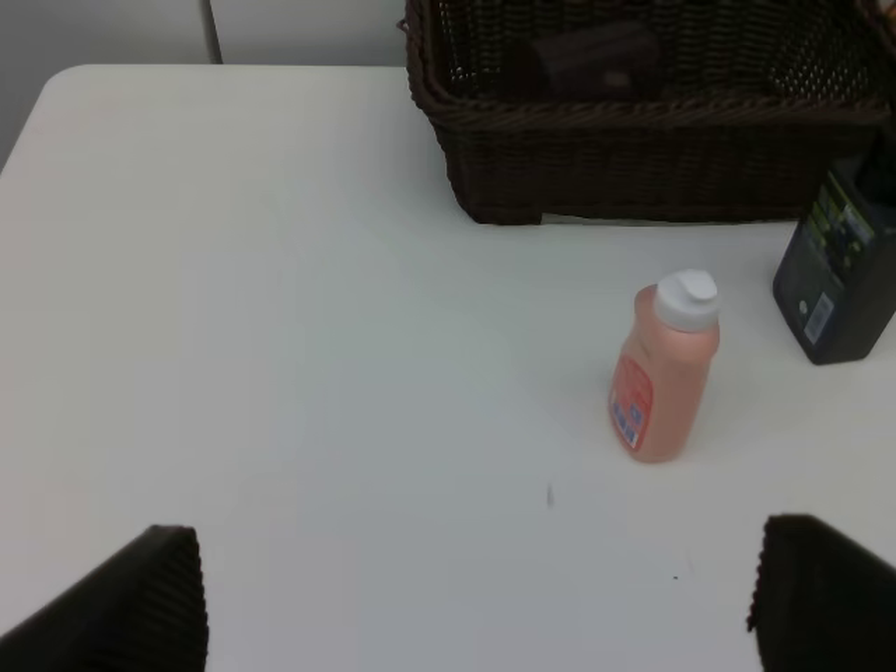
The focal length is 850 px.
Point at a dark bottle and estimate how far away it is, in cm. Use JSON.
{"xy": [840, 273], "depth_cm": 44.6}
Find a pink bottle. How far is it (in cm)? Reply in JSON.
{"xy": [665, 370], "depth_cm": 38.9}
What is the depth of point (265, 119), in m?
0.631
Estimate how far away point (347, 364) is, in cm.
48.1
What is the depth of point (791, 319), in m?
0.500
